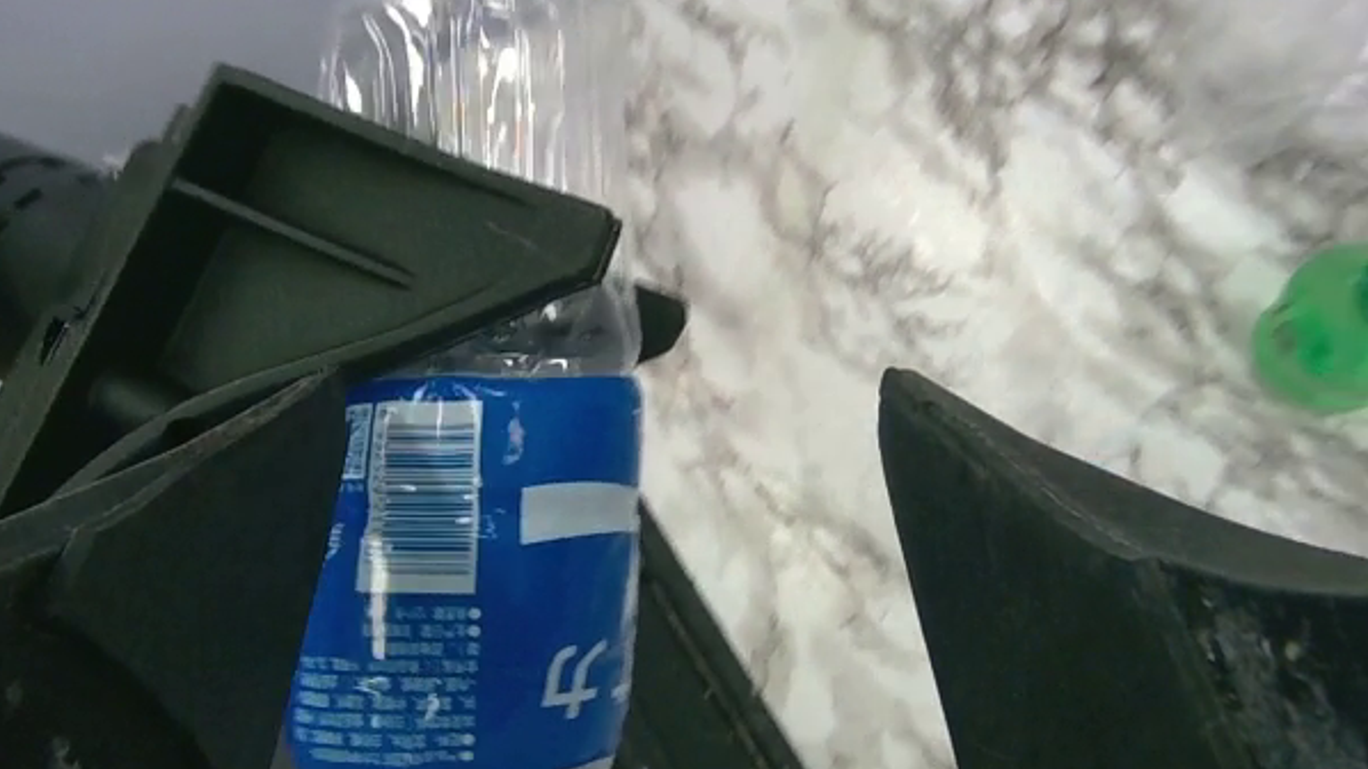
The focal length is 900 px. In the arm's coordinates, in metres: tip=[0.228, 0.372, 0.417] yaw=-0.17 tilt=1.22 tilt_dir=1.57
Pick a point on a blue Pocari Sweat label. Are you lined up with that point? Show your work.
Blue Pocari Sweat label: pixel (467, 644)
Where the gripper would land if it went straight down: (937, 511)
Offset right in the image ≈ -0.030 m
Offset up in the image ≈ -0.040 m
Image right, in the arm's axes = (cos(yaw), sin(yaw)) = (cos(-0.17), sin(-0.17)) = (0.986, -0.169)
Image up, in the arm's axes = (-sin(yaw), cos(yaw)) = (0.169, 0.986)
Move = offset right * image right + offset up * image up = -0.030 * (0.986, -0.169) + (-0.040) * (0.169, 0.986) = (-0.036, -0.034) m
Goal = tip + move = (0.228, 0.372) + (-0.036, -0.034) = (0.192, 0.338) m
Distance to move = sqrt((-0.036)^2 + (-0.034)^2) = 0.050 m
Lined up (within 0.02 m)? 0.050 >= 0.02, so no
